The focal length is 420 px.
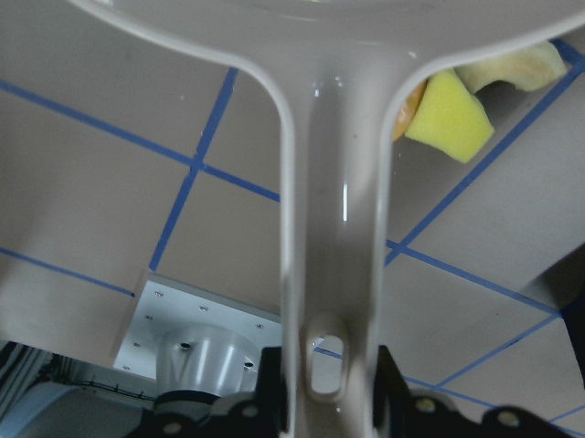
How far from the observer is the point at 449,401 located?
4.58 inches

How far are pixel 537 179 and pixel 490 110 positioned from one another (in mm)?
92

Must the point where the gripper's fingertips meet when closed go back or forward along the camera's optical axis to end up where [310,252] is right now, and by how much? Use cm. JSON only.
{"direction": "back", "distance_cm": 2.5}

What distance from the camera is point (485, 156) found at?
38.4 centimetres

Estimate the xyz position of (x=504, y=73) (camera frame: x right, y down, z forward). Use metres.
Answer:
(0.152, -0.106, 0.305)

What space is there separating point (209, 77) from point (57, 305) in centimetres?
42.1

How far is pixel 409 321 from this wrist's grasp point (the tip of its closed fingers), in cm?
43.0

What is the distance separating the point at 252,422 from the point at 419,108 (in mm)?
257

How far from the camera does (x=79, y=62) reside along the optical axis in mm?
348

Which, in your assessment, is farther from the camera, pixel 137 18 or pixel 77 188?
pixel 77 188

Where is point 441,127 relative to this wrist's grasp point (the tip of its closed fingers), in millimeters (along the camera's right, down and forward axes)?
(95, -126, 148)

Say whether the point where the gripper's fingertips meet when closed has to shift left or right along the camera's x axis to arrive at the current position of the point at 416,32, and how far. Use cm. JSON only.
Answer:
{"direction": "right", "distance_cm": 2.7}

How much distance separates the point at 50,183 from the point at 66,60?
146mm

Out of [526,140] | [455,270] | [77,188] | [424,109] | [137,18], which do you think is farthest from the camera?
[455,270]

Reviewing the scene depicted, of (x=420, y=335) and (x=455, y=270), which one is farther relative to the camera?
(x=420, y=335)

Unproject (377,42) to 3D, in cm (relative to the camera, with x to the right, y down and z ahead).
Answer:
(2.6, -5.6, 13.2)

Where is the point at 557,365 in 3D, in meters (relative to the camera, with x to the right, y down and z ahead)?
(0.380, 0.210, 0.609)

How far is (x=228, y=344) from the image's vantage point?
58.3cm

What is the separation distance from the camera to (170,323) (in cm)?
58.2

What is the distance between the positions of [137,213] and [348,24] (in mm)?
375

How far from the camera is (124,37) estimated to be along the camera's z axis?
0.331 metres

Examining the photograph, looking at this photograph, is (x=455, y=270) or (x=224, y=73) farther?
(x=455, y=270)

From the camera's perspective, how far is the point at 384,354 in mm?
148

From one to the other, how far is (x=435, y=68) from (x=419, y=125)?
0.583 feet

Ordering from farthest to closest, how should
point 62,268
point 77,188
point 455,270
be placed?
1. point 62,268
2. point 455,270
3. point 77,188

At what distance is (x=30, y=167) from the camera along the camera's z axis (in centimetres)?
42.5

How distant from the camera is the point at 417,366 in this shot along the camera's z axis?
63.6 cm
